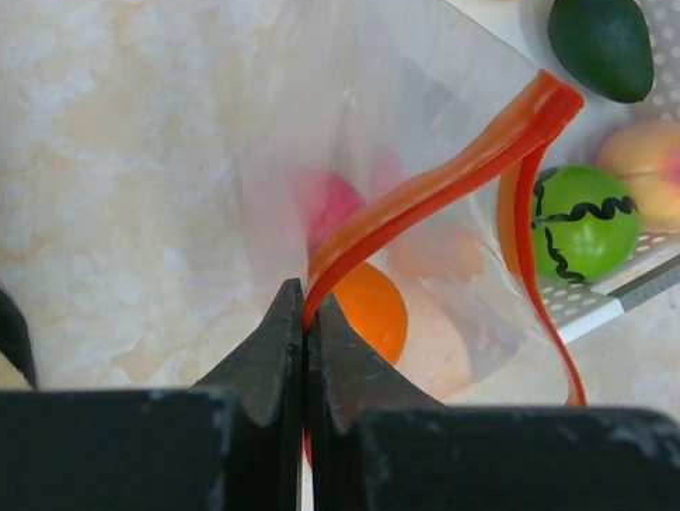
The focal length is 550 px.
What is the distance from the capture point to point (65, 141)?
1.220ft

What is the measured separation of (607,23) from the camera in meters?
0.38

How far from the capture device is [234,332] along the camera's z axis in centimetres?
40.0

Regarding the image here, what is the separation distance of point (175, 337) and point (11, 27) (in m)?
0.25

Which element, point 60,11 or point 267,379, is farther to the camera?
point 60,11

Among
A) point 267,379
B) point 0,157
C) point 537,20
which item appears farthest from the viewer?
point 537,20

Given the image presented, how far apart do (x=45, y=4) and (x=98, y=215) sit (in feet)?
0.51

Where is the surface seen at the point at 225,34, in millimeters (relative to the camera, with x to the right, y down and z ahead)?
(-84, -162, 389)

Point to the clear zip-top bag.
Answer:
(397, 72)

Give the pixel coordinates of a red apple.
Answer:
[327,201]

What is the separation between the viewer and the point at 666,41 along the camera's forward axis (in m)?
0.40

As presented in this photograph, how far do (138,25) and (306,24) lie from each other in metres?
0.12

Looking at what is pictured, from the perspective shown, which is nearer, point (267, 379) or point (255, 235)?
point (267, 379)

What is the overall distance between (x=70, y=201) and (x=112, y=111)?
0.07m

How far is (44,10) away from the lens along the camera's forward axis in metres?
0.36

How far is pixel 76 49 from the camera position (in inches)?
14.58

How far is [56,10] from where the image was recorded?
367 mm

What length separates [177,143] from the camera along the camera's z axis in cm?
38.6

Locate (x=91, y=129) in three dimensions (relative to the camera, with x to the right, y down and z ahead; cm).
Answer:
(-17.7, -8.9, 37.5)
